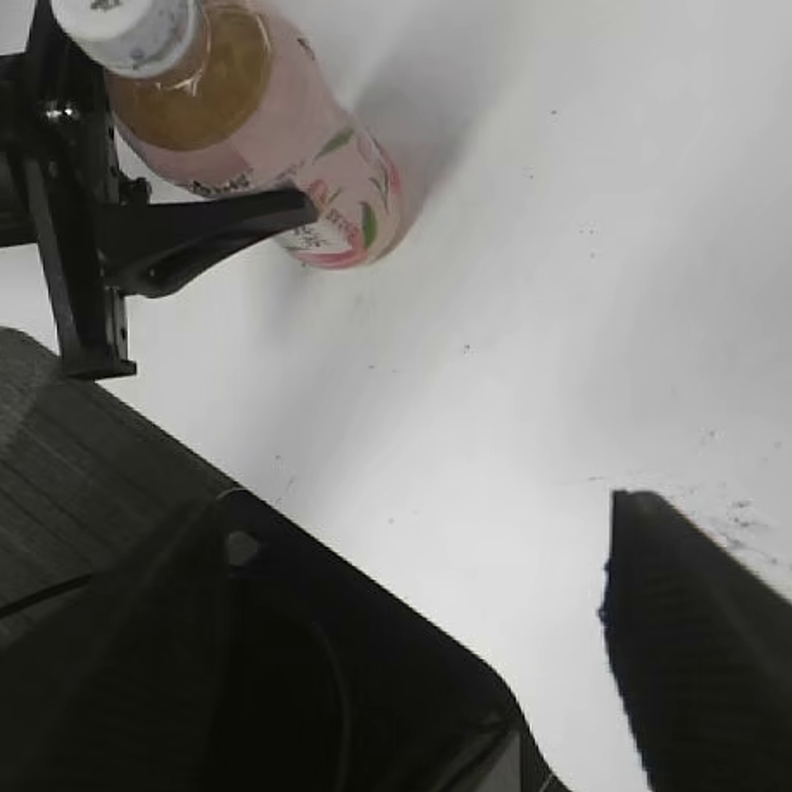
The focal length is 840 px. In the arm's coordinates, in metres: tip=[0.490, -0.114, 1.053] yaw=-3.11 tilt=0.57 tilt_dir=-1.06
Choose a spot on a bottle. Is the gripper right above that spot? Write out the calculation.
Bottle: pixel (225, 104)
Going straight down, the gripper lands at: (579, 478)
Offset right in the picture ≈ -0.085 m
Offset up in the picture ≈ 0.117 m
Picture right, in the arm's axes = (cos(yaw), sin(yaw)) = (cos(-3.11), sin(-3.11)) = (-1.000, -0.032)
Picture up, in the arm's axes = (-sin(yaw), cos(yaw)) = (0.032, -1.000)
Move = offset right · picture right + offset up · picture up = -0.085 · (-1.000, -0.032) + 0.117 · (0.032, -1.000) = (0.089, -0.114) m
Goal = tip + move = (0.490, -0.114) + (0.089, -0.114) = (0.579, -0.228) m
Distance to move = √(0.089² + (-0.114)²) = 0.145 m
Lined up (within 0.02 m)? 0.145 ≥ 0.02, so no
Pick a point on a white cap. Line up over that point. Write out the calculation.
White cap: pixel (137, 38)
Going straight down, the gripper lands at: (579, 478)
Offset right in the picture ≈ -0.094 m
Offset up in the picture ≈ 0.123 m
Picture right, in the arm's axes = (cos(yaw), sin(yaw)) = (cos(-3.11), sin(-3.11)) = (-1.000, -0.032)
Picture up, in the arm's axes = (-sin(yaw), cos(yaw)) = (0.032, -1.000)
Move = offset right · picture right + offset up · picture up = -0.094 · (-1.000, -0.032) + 0.123 · (0.032, -1.000) = (0.098, -0.120) m
Goal = tip + move = (0.490, -0.114) + (0.098, -0.120) = (0.588, -0.234) m
Distance to move = √(0.098² + (-0.120)²) = 0.155 m
Already lined up (within 0.02 m)? 0.155 ≥ 0.02, so no
